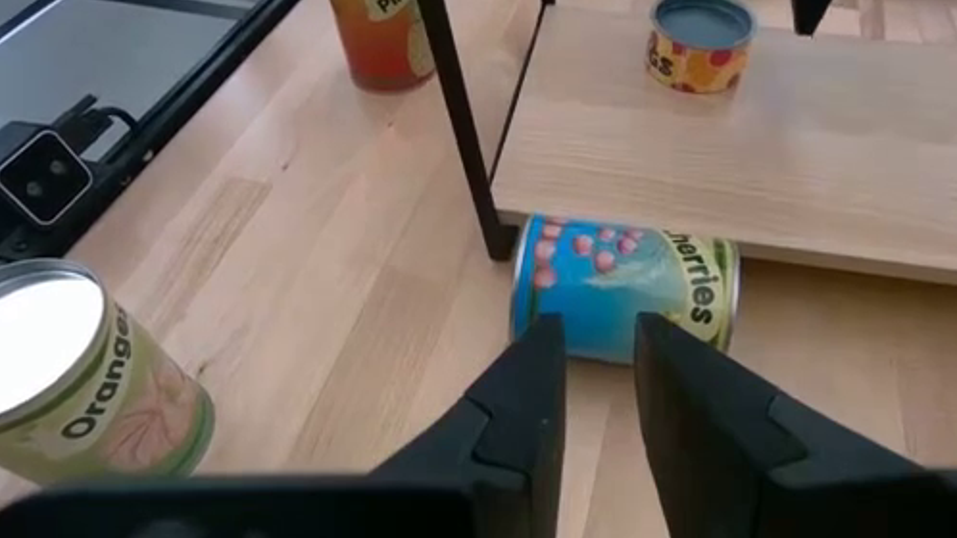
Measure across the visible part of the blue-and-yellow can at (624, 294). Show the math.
True size ≈ 9.9 cm
Endpoints: (513, 278), (736, 310)
Apparent size = √((736 − 513)² + (310 − 278)²) = 225 px
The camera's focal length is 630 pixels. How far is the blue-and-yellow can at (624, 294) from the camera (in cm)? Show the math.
Depth = focal length × true size / apparent size = 630 × 9.9 / 225 = 27.7 cm
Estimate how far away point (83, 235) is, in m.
0.373
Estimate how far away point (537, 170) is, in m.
0.346
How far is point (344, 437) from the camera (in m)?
0.298
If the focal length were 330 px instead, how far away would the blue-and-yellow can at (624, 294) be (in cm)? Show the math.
Depth = focal length × true size / apparent size = 330 × 9.9 / 225 = 14.5 cm
